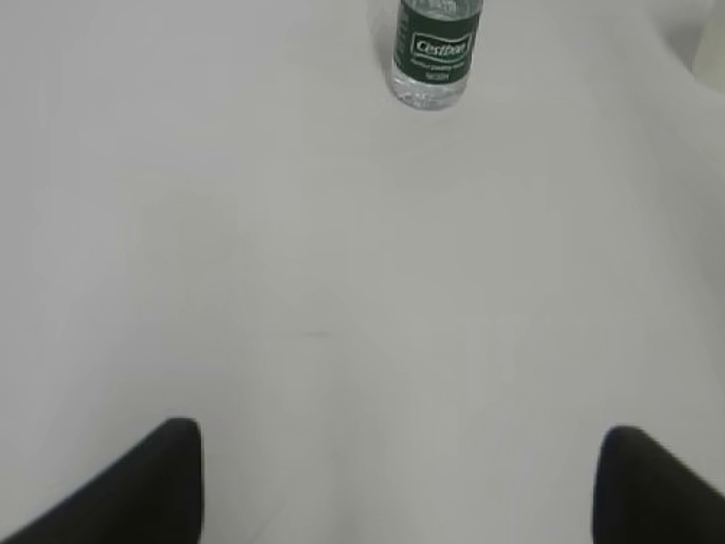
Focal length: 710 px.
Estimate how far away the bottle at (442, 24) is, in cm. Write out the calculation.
Physical size ≈ 5.5 cm
Edges: (398, 19), (476, 29)
Size in pixels = √((476 - 398)² + (29 - 19)²) = 79 px
Depth = focal length · physical size / size in pixels = 710 · 5.5 / 79 = 49.4 cm
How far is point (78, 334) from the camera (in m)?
0.40
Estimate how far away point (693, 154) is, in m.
0.53
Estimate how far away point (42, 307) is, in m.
0.41
